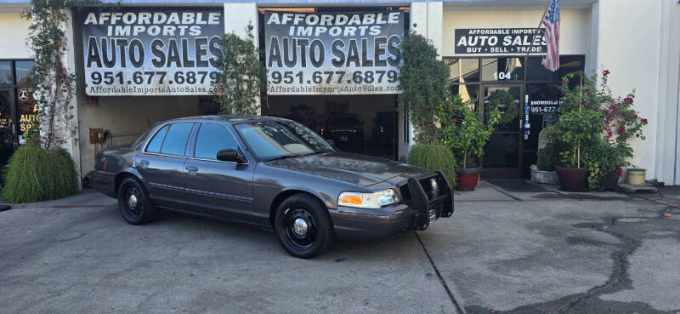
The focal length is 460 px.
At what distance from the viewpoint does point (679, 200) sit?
8070 millimetres

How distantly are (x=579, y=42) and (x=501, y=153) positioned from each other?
9.62 feet

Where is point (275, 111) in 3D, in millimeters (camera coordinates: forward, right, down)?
(17203, -2409, -1723)

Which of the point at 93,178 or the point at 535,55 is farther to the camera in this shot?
the point at 535,55

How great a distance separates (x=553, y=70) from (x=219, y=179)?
6.77 m

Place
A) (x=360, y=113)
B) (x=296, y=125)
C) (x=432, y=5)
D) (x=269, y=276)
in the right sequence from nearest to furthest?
(x=269, y=276) → (x=296, y=125) → (x=432, y=5) → (x=360, y=113)

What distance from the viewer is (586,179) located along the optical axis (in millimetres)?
9008

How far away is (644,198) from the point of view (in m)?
8.27

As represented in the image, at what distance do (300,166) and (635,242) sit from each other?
4130 millimetres

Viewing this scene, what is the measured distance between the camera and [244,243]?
5.62 meters

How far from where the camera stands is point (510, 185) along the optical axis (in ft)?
31.9

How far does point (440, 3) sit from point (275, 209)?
6.07 meters

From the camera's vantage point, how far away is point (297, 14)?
9.41 metres

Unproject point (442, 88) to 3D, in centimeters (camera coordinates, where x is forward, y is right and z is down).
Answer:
(905, 202, -134)

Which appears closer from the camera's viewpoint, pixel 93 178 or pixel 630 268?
pixel 630 268

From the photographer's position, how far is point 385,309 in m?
3.73

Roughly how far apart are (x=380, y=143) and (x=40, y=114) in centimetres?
1024

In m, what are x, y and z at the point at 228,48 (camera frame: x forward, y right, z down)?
(8.97, -2.19, -2.11)

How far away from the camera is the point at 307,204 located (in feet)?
16.0

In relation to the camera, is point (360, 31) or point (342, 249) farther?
point (360, 31)

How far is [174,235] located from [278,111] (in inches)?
452

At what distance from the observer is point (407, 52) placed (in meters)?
9.10

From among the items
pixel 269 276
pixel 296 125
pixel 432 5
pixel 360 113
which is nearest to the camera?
pixel 269 276
